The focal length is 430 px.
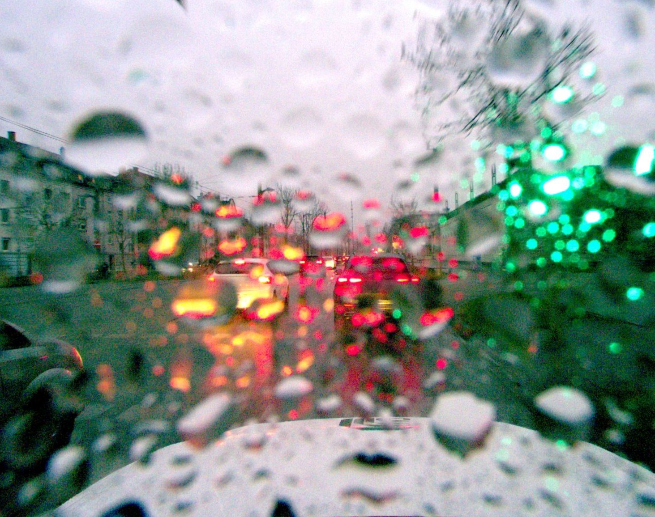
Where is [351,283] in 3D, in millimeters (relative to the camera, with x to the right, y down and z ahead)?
(508, 474, 8343)

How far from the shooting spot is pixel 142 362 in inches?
267

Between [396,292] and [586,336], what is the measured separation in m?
3.32

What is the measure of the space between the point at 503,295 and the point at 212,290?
317 inches

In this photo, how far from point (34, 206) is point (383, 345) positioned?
58.8 metres

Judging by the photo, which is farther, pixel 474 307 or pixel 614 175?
pixel 614 175

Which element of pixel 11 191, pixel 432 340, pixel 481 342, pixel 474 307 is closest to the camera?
pixel 481 342

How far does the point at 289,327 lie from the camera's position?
1051 centimetres

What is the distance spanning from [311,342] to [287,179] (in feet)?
115

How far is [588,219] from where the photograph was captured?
27.5 metres

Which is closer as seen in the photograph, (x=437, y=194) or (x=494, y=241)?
(x=437, y=194)

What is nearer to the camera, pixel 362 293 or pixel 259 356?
pixel 362 293

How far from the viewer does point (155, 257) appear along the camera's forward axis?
82.5 meters

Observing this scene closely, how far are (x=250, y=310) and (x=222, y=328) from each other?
764 mm

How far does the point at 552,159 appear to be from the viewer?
5.72m

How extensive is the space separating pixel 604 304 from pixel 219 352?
9.08 metres

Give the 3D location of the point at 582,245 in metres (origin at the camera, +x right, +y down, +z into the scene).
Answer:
(17.21, -0.83, 27.57)

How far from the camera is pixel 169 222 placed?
4321 centimetres

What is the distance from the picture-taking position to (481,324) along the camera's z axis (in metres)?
8.30

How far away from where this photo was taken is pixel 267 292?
10736mm

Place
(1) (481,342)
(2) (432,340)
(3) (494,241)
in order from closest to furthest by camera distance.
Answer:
1. (1) (481,342)
2. (2) (432,340)
3. (3) (494,241)

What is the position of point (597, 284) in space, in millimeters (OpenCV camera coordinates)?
(9356, 879, 14146)

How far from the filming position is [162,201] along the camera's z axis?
43007mm
